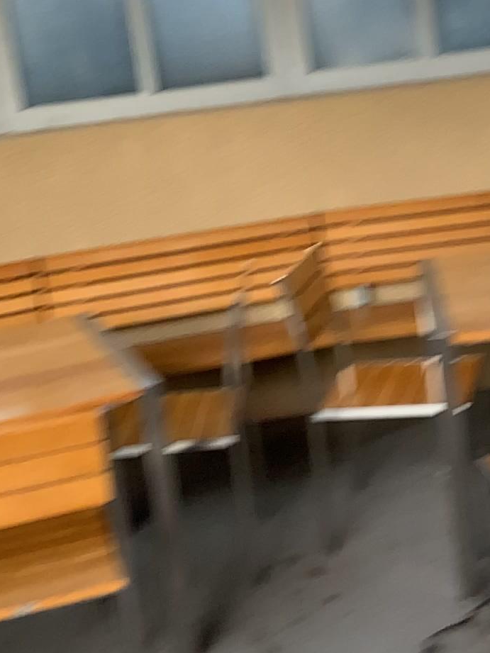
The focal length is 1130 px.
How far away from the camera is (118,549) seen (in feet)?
12.0

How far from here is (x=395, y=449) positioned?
13.9 feet

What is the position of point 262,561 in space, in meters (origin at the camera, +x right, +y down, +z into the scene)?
(0.05, 0.70, 3.49)

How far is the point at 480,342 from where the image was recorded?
9.55 feet

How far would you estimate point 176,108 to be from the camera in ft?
14.4

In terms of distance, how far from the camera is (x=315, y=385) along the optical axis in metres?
3.58

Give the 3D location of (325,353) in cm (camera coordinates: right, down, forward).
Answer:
(25, 8, 347)

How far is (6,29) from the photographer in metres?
4.28

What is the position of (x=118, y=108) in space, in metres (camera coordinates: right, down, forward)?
(-0.50, -0.85, 4.40)

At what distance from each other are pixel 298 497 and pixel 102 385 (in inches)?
53.5

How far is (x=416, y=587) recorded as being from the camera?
10.5 ft

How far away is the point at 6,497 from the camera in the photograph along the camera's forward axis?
2350 mm

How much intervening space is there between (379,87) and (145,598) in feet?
7.10

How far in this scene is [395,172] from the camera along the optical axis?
14.4ft
